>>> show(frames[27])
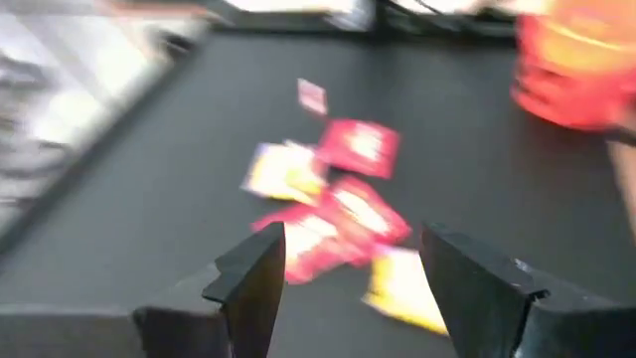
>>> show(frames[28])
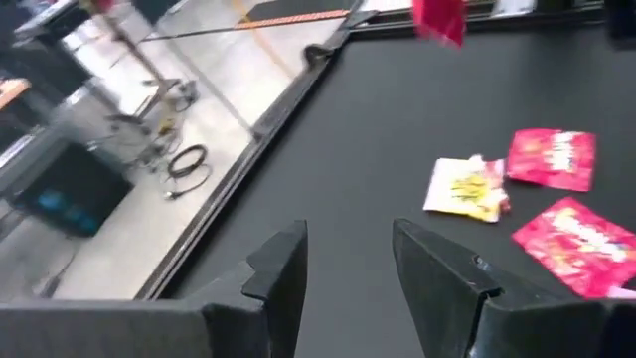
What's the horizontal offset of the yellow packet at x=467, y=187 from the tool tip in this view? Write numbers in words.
right sixteen centimetres
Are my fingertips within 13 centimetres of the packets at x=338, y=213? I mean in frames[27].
no
